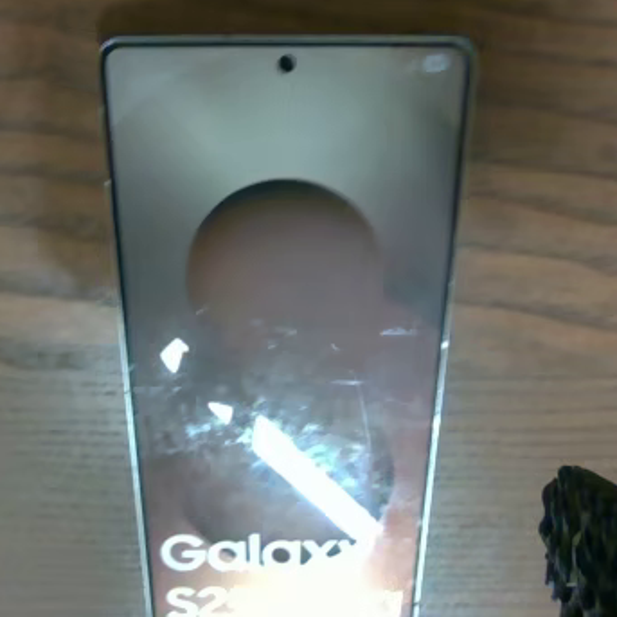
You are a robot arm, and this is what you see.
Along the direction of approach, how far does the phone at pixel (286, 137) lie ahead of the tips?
0.054 metres
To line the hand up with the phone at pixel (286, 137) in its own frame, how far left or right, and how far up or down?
0.004 metres right and 0.048 metres up
